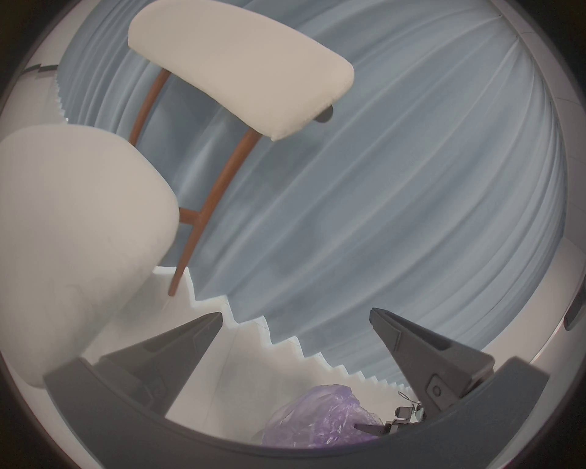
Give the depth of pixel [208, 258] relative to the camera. 506 mm
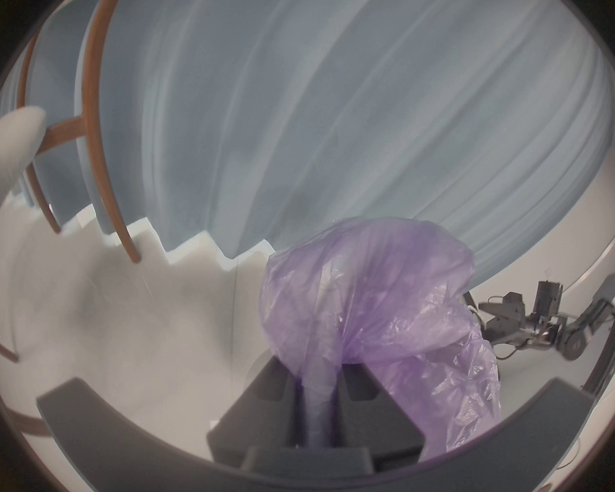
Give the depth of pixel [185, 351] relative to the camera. 337 mm
